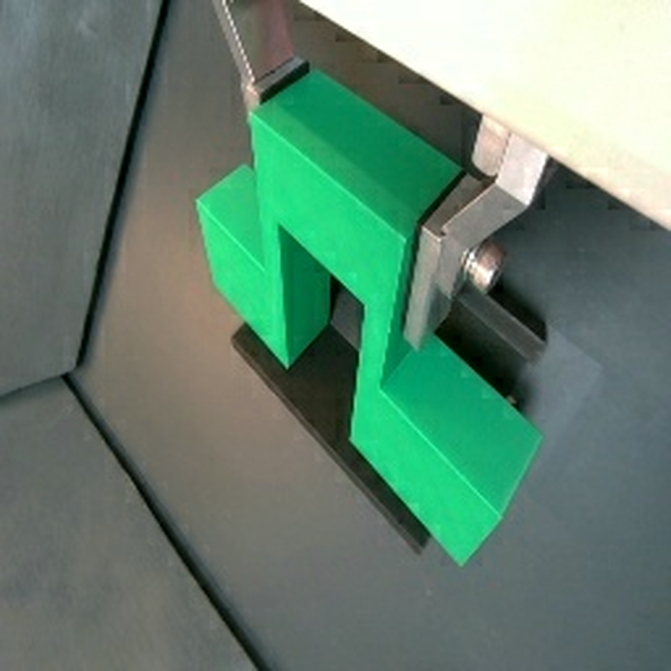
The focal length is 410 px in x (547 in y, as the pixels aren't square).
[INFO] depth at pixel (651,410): 16 centimetres
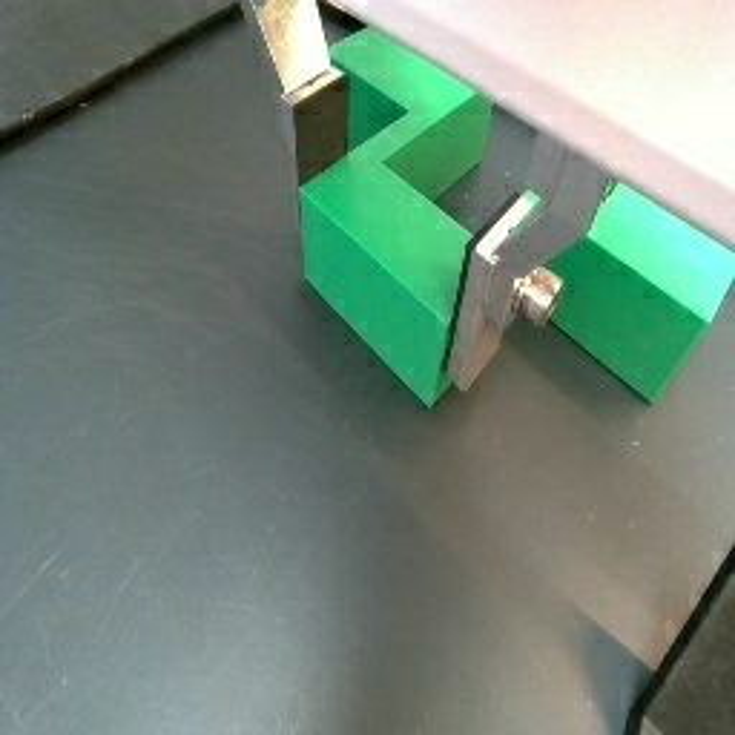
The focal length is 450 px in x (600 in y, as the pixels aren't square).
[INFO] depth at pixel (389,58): 21 centimetres
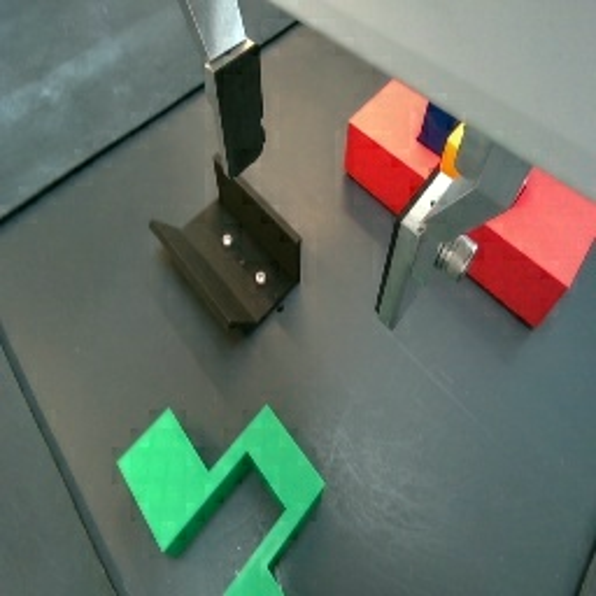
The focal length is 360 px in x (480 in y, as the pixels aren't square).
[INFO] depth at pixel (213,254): 36 centimetres
